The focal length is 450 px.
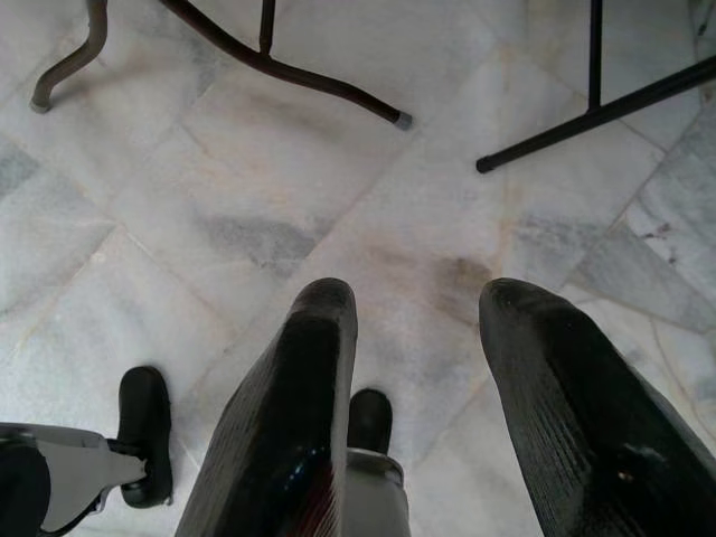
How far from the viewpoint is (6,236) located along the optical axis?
2.399 ft

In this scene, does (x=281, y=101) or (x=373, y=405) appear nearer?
(x=373, y=405)

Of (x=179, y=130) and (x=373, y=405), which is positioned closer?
(x=373, y=405)

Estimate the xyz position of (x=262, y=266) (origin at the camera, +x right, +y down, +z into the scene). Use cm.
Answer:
(-14.7, 0.0, 69.4)

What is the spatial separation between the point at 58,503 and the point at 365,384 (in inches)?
15.01

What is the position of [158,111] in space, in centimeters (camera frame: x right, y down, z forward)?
(-33.4, -26.2, 75.0)

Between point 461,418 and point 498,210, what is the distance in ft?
1.030

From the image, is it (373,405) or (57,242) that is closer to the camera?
(373,405)

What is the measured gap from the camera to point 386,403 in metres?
0.643

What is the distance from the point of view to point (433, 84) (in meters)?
0.729

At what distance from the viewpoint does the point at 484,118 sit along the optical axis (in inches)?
28.12

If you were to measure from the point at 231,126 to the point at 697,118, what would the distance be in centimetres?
74.2

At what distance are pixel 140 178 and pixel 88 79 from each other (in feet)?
0.699

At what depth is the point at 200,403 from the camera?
664mm

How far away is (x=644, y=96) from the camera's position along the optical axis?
1.559 ft

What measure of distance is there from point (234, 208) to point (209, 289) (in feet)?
0.433

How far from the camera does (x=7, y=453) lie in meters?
0.334

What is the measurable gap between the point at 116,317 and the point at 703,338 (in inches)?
34.37

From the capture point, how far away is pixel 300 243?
697 mm

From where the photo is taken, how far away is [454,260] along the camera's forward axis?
0.680 metres

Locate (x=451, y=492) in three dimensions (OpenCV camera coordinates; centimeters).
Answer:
(13.1, 31.5, 62.7)
